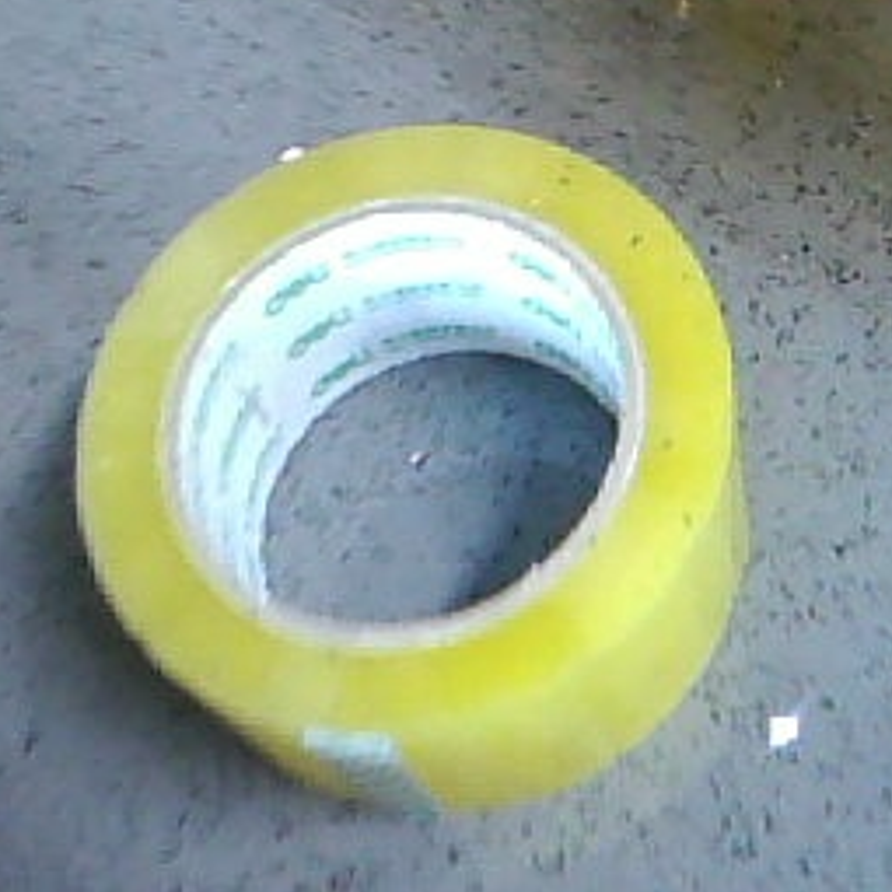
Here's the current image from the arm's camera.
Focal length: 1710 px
Query: What's the grasp width for the yellow tape at pixel (x=390, y=250)? Report lengths in mm.
Result: 110 mm.
Query: Tell me how far into the scene the yellow tape at pixel (x=390, y=250) sits, measured from the camera. Report lengths in mm.
Result: 305 mm.
